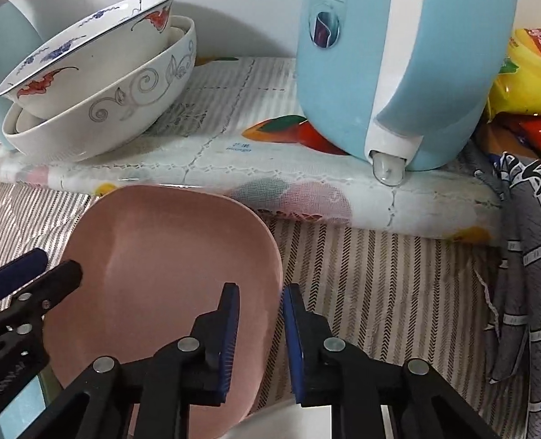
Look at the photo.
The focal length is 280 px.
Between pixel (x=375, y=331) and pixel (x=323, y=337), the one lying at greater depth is pixel (x=375, y=331).
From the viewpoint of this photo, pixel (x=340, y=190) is 147 mm away.
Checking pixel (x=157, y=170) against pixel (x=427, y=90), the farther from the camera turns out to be pixel (x=157, y=170).
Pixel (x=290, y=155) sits 170 mm from the camera.
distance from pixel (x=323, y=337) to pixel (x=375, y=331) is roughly 76 mm
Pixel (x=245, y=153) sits 172 mm from the camera.
